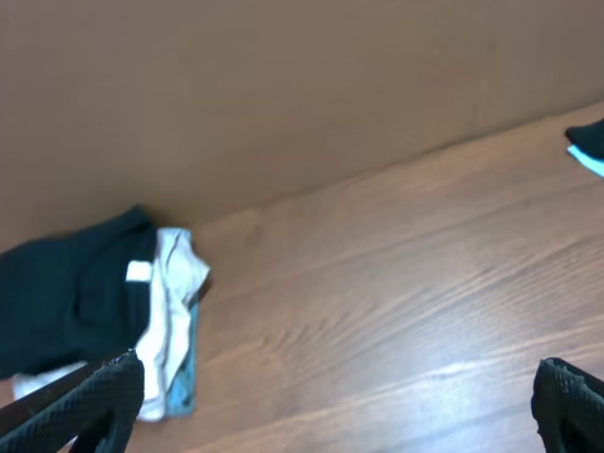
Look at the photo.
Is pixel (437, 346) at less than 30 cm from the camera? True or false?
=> false
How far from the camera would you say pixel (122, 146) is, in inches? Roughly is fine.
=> The depth is 23 in.
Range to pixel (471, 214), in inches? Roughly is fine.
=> It's roughly 26 in from the lens.
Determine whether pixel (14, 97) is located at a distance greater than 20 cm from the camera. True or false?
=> true
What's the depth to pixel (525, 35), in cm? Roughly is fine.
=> About 58 cm from the camera.
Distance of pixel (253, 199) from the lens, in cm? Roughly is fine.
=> I'd say 75 cm.
